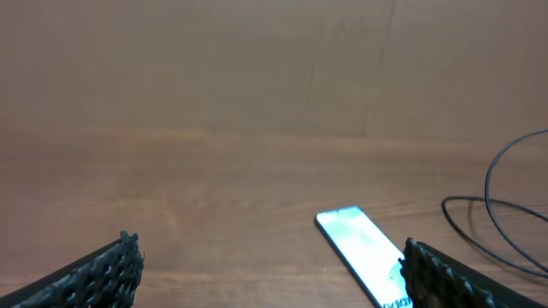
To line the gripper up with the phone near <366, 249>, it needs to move 11 cm to the right.
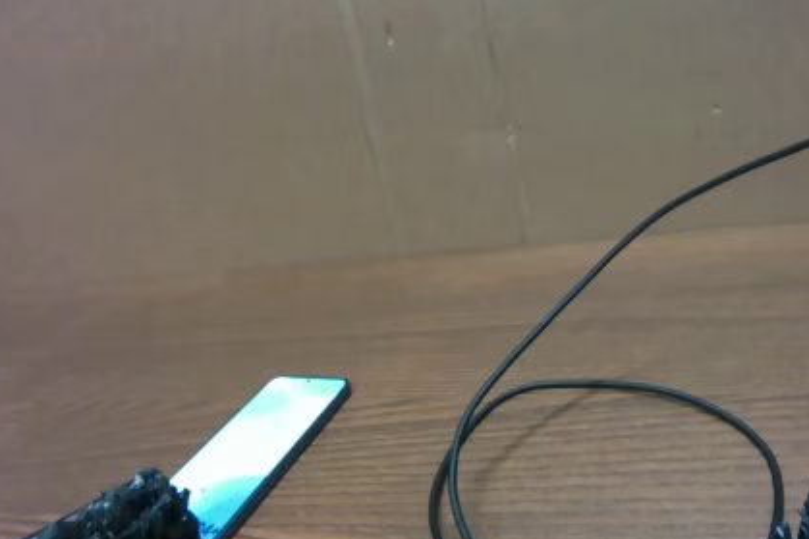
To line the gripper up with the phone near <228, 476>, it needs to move 17 cm to the left.
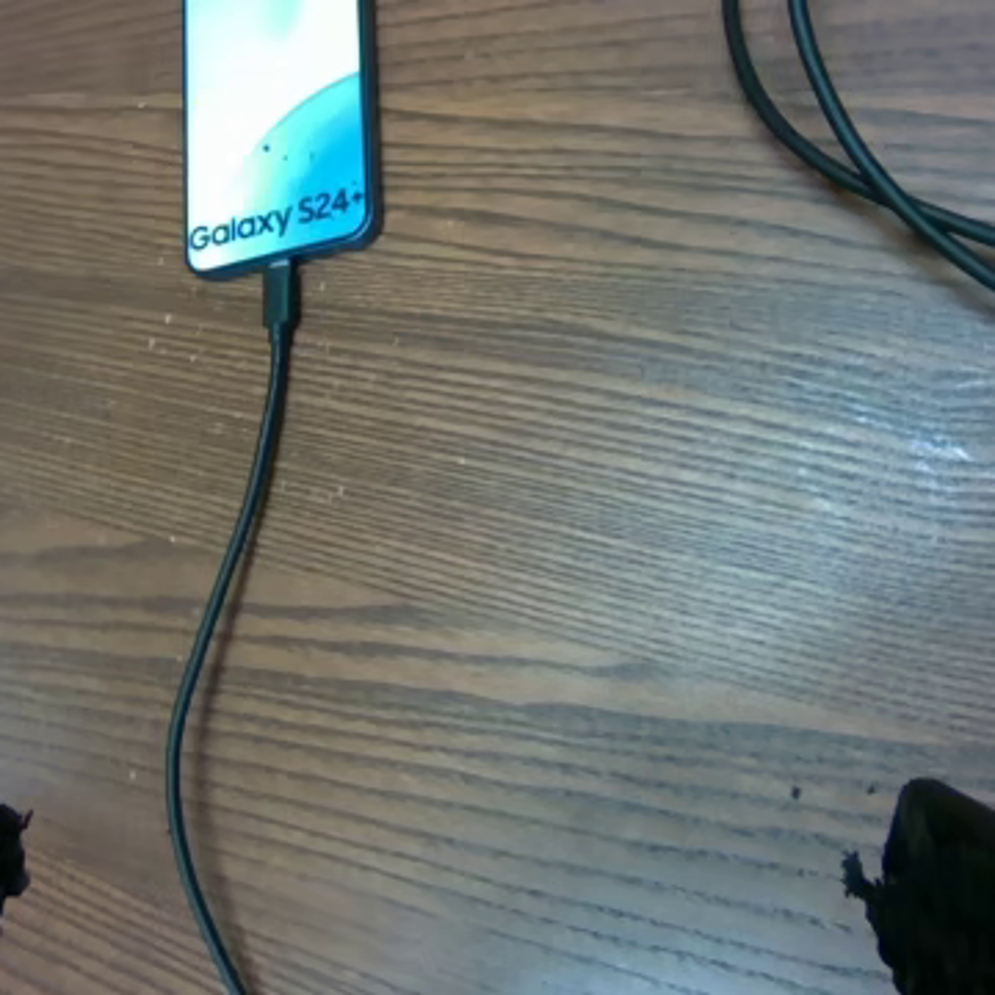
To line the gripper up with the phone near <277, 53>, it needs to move 6 cm to the left.
